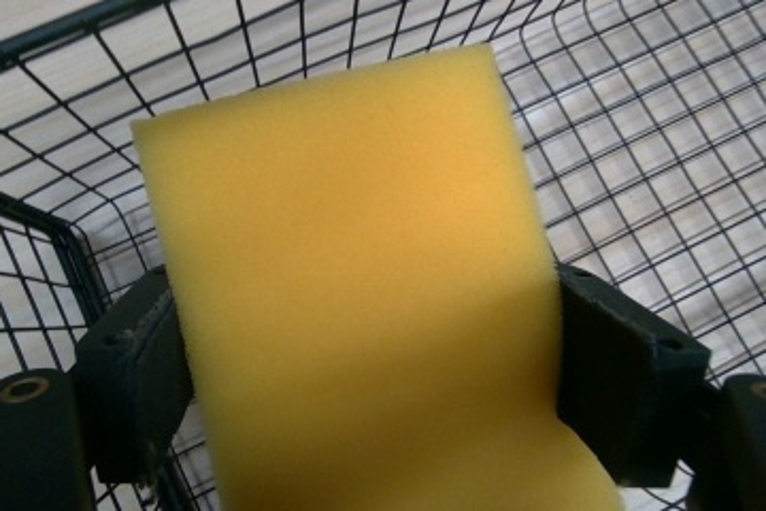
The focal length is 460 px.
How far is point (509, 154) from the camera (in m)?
0.083
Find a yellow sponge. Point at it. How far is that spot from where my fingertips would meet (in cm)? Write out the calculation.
Where the fingertips would meet: pixel (362, 286), depth ≈ 11.4 cm
Yellow sponge: pixel (358, 260), depth ≈ 7.8 cm
Forward = object depth − fingertip depth = 7.8 − 11.4 = -3.6 cm
Right of the fingertips ≈ -0.4 cm
Down from the fingertips ≈ -0.7 cm
Distance = √(forward² + right² + down²) = √((-3.6)² + (-0.4)² + (-0.7)²) = 3.7 cm
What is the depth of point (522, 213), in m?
0.082
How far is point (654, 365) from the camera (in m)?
0.065
